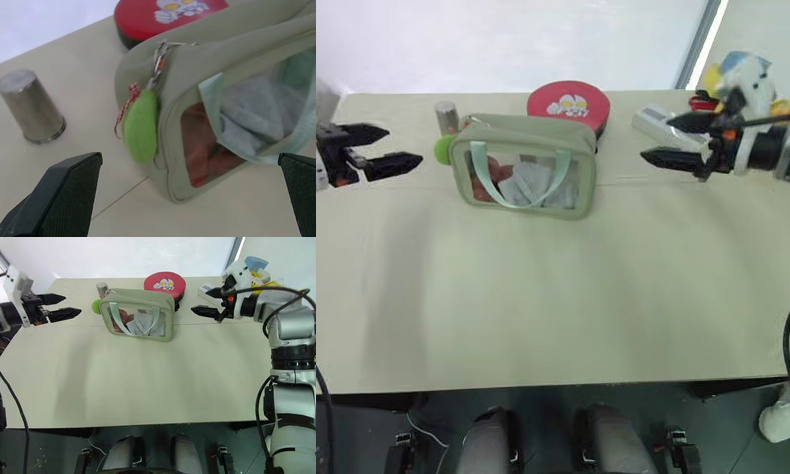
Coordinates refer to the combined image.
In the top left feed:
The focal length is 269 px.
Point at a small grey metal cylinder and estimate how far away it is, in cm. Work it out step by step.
Pixel: (31, 106)
Endpoints: (13, 71), (51, 140)
Span in the image = √((51 - 13)² + (140 - 71)²) = 79 px
Actual span ≈ 10.2 cm
Distance = focal length · actual span / span in the image = 269 · 10.2 / 79 = 34.7 cm
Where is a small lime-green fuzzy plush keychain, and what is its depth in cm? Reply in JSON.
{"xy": [141, 123], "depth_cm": 19.5}
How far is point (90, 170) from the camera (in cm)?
8.9
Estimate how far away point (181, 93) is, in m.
0.20
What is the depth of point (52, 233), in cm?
6.4
